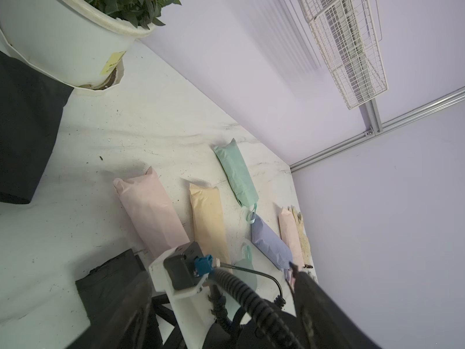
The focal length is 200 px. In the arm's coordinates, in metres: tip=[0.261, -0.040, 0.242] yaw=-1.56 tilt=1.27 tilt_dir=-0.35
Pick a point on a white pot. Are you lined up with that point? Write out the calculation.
White pot: at (69, 39)
Where the gripper would land if lowered vertically: (73, 308)
Error right in the picture ≈ -0.128 m
Error up in the picture ≈ 0.240 m
Picture right, in the arm's axes = (cos(yaw), sin(yaw)) = (cos(-1.56), sin(-1.56)) = (0.011, -1.000)
Picture up, in the arm's axes = (-sin(yaw), cos(yaw)) = (1.000, 0.011)
Move = error right × picture right + error up × picture up = -0.128 × (0.011, -1.000) + 0.240 × (1.000, 0.011) = (0.239, 0.131) m
Target = tip + move = (0.261, -0.040) + (0.239, 0.131) = (0.500, 0.091) m
Distance to move = √(0.239² + 0.131²) = 0.273 m
Lined up (within 0.02 m)? 0.273 ≥ 0.02, so no
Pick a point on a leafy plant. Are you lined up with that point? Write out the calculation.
Leafy plant: at (140, 12)
Where the gripper would land if lowered vertically: (73, 308)
Error right in the picture ≈ -0.085 m (as if seen from straight overhead; perspective puts the point's pixel right of the landing spot)
Error up in the picture ≈ 0.281 m
Picture right, in the arm's axes = (cos(yaw), sin(yaw)) = (cos(-1.56), sin(-1.56)) = (0.011, -1.000)
Picture up, in the arm's axes = (-sin(yaw), cos(yaw)) = (1.000, 0.011)
Move = error right × picture right + error up × picture up = -0.085 × (0.011, -1.000) + 0.281 × (1.000, 0.011) = (0.280, 0.088) m
Target = tip + move = (0.261, -0.040) + (0.280, 0.088) = (0.541, 0.048) m
Distance to move = √(0.280² + 0.088²) = 0.294 m
Lined up (within 0.02 m)? 0.294 ≥ 0.02, so no
